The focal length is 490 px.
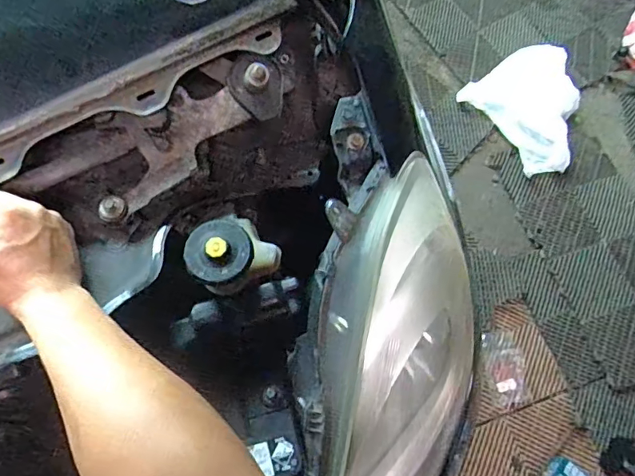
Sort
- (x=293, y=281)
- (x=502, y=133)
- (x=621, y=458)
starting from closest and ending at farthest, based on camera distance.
(x=293, y=281)
(x=621, y=458)
(x=502, y=133)

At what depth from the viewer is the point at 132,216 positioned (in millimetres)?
528

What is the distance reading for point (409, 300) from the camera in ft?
1.64

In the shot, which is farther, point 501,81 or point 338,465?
point 501,81

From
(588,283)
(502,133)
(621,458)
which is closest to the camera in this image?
(621,458)

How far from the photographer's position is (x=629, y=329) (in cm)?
144.2

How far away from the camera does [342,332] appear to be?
1.619ft

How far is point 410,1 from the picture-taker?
6.226 ft

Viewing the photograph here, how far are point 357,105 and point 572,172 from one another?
139.1 cm

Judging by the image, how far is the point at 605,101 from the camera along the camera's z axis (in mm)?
1742

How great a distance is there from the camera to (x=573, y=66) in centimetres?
180.9

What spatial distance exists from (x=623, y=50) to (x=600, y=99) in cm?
22.5

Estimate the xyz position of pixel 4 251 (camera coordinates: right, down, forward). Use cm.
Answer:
(-26.5, 1.2, 41.0)

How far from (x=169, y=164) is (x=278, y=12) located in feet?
0.65

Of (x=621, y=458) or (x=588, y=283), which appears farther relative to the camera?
(x=588, y=283)

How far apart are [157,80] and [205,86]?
0.06m

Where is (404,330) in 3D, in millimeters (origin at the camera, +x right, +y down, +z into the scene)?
(89, 95, 500)

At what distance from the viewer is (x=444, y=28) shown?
6.117 ft

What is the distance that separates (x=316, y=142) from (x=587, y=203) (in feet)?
4.42

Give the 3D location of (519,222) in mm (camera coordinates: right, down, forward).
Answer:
(649, -50, 1560)

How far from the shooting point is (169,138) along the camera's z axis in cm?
53.2

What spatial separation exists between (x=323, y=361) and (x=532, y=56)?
1651 mm

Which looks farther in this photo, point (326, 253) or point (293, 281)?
point (293, 281)
